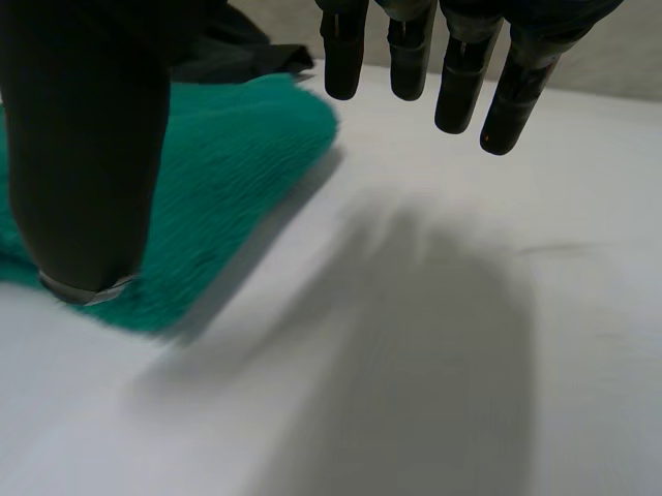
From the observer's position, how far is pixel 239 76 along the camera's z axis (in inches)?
18.18

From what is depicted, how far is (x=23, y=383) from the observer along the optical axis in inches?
4.78

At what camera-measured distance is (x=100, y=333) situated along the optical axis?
140 mm

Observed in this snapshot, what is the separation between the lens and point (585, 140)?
376 mm

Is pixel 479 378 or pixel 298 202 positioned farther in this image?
pixel 298 202

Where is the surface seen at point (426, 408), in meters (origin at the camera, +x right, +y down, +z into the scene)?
(0.030, 0.050, 0.123)

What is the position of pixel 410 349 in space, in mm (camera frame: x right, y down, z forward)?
(29, 37, 143)

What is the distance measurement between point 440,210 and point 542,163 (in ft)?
0.440

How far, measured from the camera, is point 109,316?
5.67 inches

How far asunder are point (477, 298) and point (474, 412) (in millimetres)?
58

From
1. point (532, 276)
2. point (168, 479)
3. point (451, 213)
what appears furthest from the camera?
point (451, 213)

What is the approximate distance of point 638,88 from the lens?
552 mm

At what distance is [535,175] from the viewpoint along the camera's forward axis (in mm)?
293

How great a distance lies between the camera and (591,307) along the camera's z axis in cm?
16.8

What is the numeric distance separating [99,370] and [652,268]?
0.793ft

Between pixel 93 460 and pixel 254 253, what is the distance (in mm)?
102

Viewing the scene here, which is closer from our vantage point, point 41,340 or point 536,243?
point 41,340

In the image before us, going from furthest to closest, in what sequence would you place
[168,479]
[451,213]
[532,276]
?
[451,213]
[532,276]
[168,479]

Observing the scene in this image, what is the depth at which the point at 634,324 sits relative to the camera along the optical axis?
16.0 cm

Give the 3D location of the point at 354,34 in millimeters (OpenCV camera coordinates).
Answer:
(9, -73, 142)

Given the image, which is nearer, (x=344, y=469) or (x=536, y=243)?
(x=344, y=469)

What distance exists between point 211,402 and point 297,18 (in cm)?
75.3
